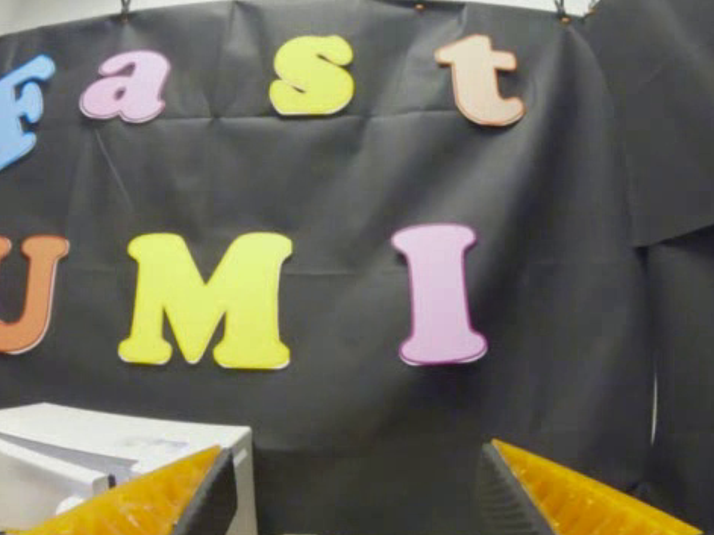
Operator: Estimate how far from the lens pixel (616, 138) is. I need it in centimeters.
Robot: 98.6
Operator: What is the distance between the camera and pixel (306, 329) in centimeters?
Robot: 94.4
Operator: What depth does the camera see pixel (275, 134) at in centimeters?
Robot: 104.1
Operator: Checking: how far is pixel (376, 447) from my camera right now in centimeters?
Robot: 88.3
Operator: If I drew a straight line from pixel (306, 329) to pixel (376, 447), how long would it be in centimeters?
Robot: 29.7
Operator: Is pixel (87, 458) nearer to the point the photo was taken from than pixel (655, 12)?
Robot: yes
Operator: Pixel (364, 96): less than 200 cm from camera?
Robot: yes
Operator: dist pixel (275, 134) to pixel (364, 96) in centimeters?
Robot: 23.3
